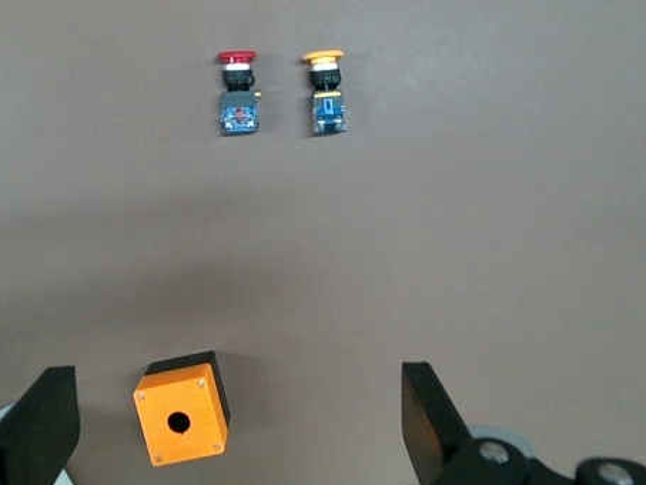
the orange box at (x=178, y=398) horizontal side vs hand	left
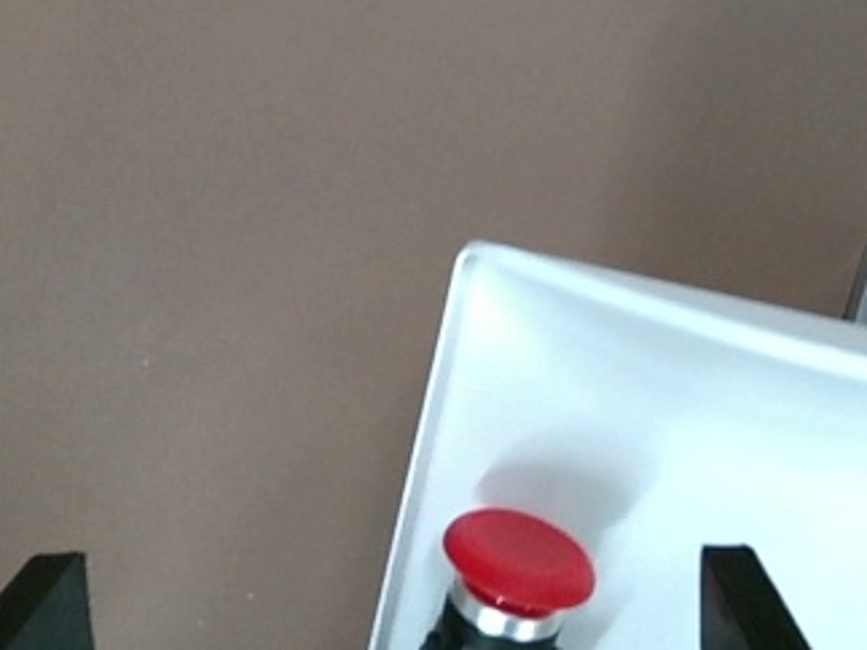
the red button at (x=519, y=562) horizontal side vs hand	right
